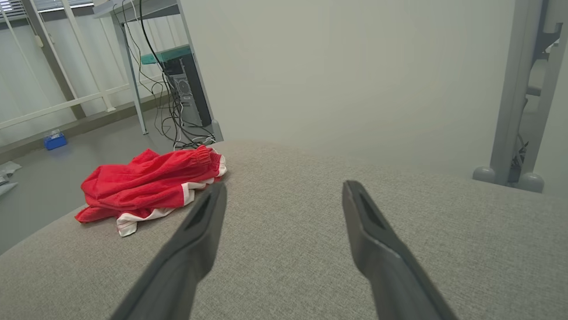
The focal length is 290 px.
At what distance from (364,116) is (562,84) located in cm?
35.2

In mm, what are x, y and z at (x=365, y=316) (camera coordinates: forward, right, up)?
(195, 56, -107)

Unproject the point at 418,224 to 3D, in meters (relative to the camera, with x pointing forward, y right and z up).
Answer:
(0.269, 0.126, -0.061)

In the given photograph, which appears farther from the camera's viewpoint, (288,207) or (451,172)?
(451,172)

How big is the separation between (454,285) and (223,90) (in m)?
0.97

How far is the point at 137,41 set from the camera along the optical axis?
1846 mm

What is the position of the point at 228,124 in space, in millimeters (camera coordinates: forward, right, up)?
(1116, -218, 138)

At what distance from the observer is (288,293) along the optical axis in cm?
22.2

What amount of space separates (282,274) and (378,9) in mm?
549

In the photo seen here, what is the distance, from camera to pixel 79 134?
2120 mm

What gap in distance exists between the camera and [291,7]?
0.70m

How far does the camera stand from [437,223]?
0.27 metres

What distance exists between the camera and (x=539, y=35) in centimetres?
43.7

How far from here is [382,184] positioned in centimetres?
35.0

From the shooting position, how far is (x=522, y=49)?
1.497ft

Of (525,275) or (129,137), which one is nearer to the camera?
(525,275)

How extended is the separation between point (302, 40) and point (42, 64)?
2.06 m

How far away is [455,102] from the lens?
0.55 metres

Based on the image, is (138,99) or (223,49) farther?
(138,99)

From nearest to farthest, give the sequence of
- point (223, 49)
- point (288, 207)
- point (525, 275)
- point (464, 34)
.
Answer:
point (525, 275) → point (288, 207) → point (464, 34) → point (223, 49)

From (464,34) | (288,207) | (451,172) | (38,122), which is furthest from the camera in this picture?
(38,122)

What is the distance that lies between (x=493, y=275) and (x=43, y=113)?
254.6 cm
